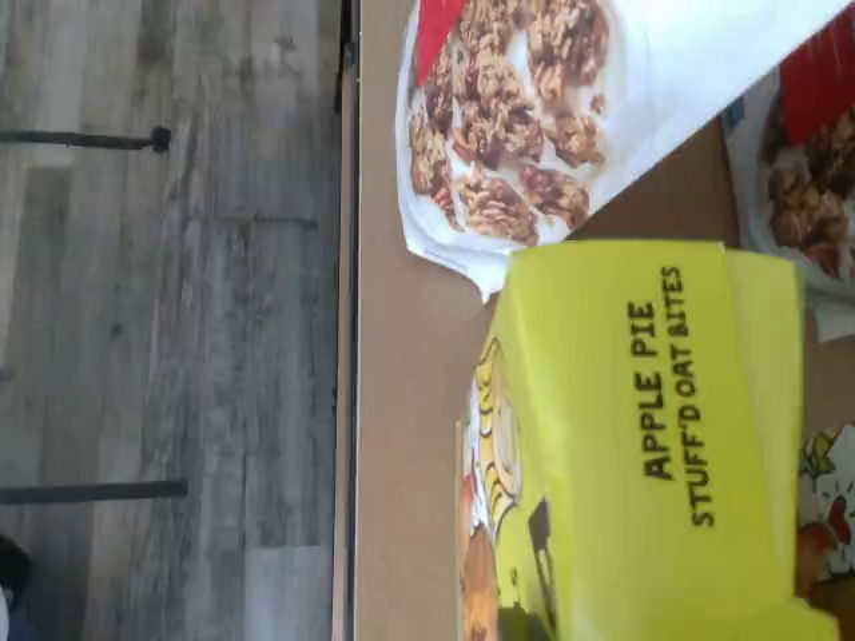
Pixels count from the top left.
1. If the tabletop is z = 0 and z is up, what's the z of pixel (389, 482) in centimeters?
Its height is 0.0 cm.
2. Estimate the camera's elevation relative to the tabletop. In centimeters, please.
The camera is at 27.1 cm.
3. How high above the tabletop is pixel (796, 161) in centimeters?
It's 4.4 cm up.
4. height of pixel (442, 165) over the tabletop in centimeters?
It's 5.2 cm up.
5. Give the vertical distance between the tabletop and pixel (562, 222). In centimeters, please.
Its height is 7.3 cm.
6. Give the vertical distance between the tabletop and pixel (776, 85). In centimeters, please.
It's 4.1 cm up.
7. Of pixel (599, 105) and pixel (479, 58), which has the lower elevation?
Pixel (479, 58) is lower.
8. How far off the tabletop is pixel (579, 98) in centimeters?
It's 11.5 cm up.
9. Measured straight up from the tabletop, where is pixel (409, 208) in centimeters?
Its height is 1.8 cm.
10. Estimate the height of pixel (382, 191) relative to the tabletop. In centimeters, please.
Its height is 0.0 cm.
